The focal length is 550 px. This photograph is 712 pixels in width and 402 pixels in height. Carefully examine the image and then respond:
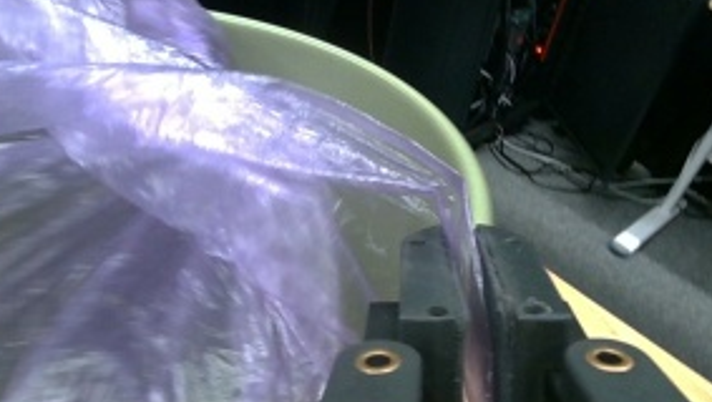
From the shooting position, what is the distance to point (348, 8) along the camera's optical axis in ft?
5.127

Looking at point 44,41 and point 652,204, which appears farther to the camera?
point 652,204

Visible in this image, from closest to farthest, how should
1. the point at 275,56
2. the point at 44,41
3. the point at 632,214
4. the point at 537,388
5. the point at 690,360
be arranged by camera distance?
the point at 537,388 → the point at 44,41 → the point at 275,56 → the point at 690,360 → the point at 632,214

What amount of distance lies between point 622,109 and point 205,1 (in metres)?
1.213

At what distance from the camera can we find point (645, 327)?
133.4cm

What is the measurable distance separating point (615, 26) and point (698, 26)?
0.258 metres

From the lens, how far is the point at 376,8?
1547 millimetres

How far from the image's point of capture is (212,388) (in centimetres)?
18.8

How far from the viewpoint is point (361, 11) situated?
1554 millimetres

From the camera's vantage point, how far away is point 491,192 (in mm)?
1727

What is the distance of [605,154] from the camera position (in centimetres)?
168.5

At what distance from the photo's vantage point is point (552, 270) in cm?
147.2

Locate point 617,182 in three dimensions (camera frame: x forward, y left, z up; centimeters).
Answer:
(181.8, -90.9, 6.7)

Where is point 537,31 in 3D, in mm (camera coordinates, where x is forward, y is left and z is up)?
(1898, -641, 598)

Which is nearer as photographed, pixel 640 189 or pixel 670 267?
pixel 670 267

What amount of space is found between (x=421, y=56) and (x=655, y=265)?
935 mm

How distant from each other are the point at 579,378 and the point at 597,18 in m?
1.911

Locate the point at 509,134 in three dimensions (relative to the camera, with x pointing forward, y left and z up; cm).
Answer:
(201.8, -57.8, 25.0)

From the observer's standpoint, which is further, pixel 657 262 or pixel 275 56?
pixel 657 262

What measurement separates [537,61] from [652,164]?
55.3 centimetres

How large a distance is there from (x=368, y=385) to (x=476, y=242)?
4.9cm

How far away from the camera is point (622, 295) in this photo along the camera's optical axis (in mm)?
1428

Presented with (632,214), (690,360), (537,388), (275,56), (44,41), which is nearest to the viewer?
(537,388)
